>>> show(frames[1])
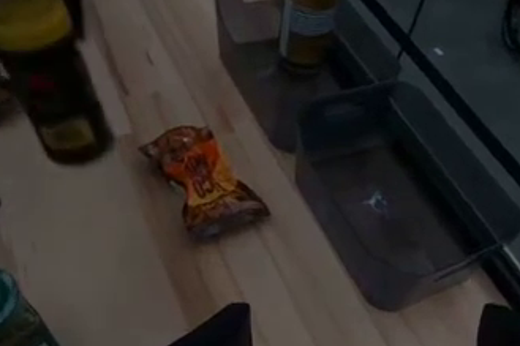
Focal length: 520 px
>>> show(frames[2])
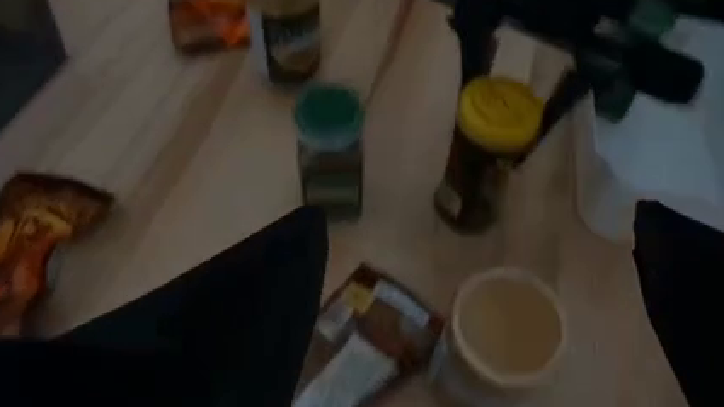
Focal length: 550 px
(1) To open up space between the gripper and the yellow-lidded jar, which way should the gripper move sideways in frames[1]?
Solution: Right
